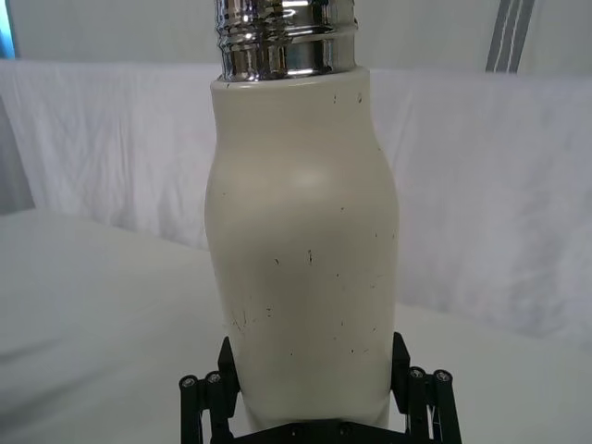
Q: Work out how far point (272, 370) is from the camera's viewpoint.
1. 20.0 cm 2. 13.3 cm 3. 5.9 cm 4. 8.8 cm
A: 2
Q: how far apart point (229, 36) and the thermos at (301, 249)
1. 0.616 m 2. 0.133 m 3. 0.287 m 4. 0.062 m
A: 4
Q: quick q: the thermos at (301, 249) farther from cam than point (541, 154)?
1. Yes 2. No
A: 2
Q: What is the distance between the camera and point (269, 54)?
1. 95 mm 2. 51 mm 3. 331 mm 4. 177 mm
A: 1
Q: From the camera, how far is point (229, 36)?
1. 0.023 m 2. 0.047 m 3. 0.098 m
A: 3
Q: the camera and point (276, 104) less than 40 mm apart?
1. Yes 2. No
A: 2
